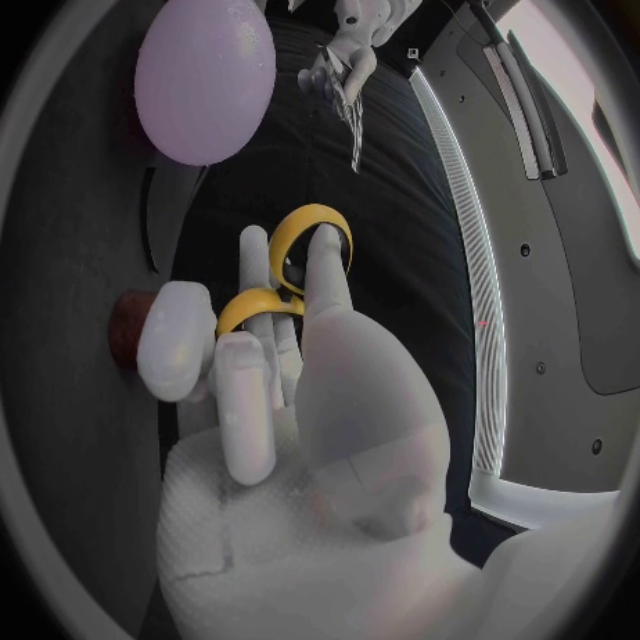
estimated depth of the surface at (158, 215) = 0.209 metres
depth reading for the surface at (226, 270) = 0.596 metres
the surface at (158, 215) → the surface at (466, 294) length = 1.621 metres
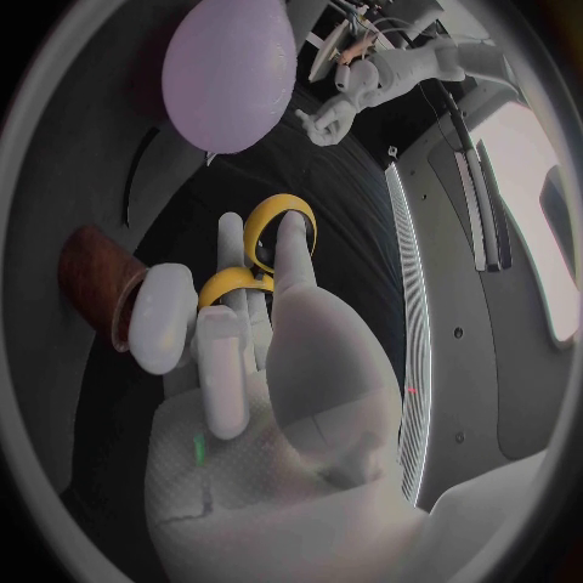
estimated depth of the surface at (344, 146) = 1.596 metres
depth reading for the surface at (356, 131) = 1.983 metres
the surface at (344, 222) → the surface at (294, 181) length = 0.439 metres
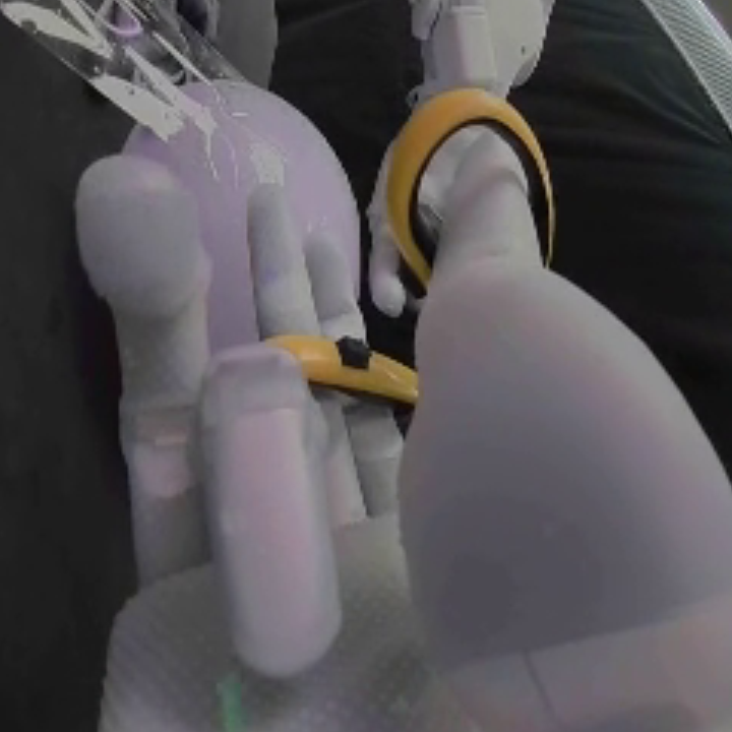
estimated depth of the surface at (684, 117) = 1.072 metres
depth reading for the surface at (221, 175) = 0.173 metres
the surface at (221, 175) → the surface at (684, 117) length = 1.645 metres
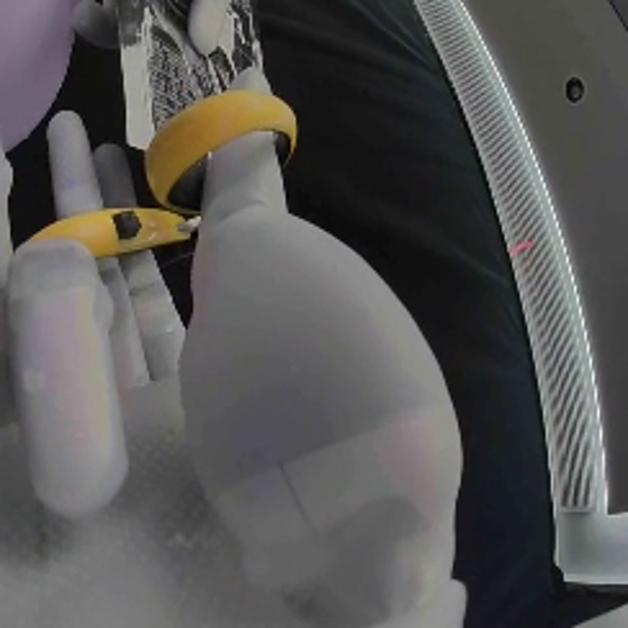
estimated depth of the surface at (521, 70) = 1.173 metres
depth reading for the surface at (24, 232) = 0.485 metres
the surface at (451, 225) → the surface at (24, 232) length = 1.276 metres
